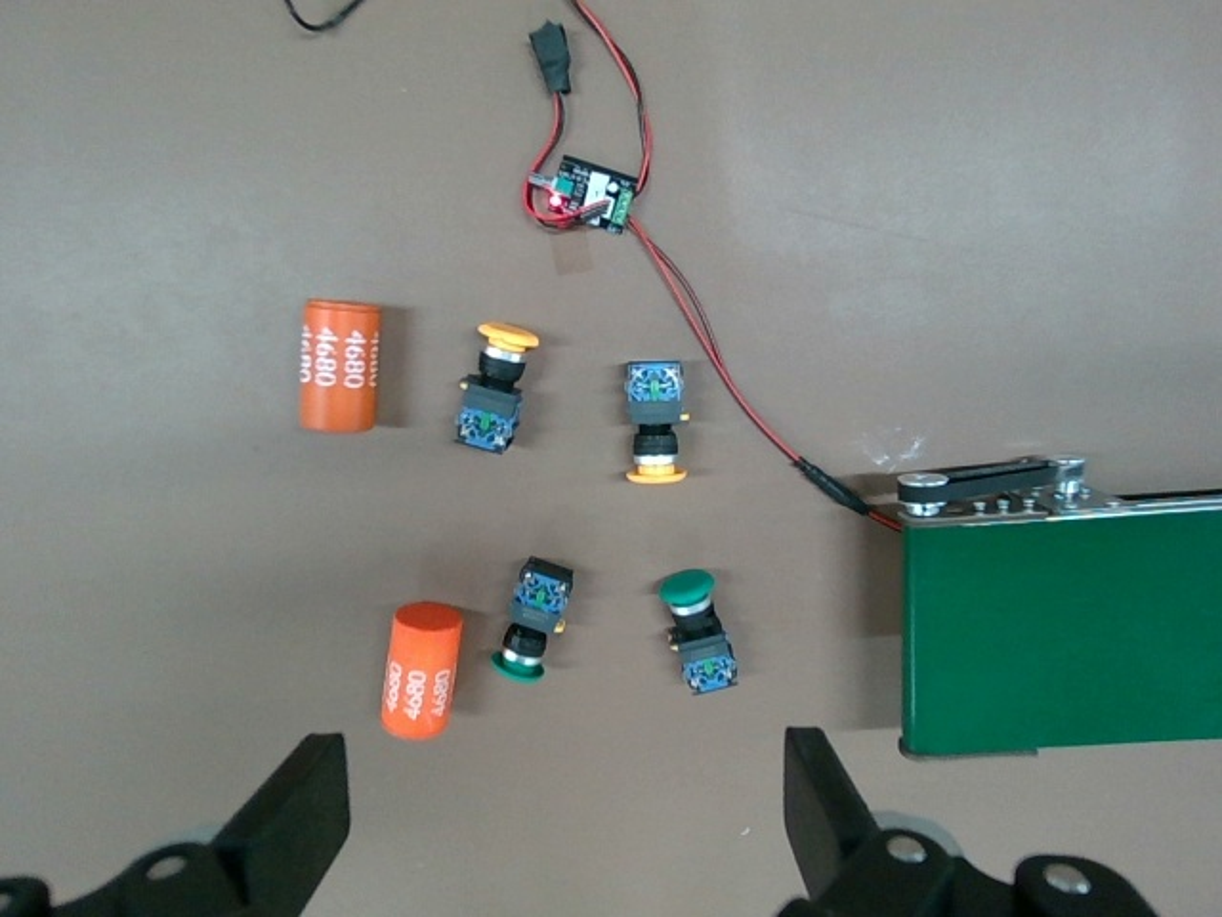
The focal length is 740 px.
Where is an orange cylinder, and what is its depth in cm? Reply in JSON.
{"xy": [337, 329], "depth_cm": 44.5}
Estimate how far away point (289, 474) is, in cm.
50.7
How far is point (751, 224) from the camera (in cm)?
46.5
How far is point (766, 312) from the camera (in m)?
0.476
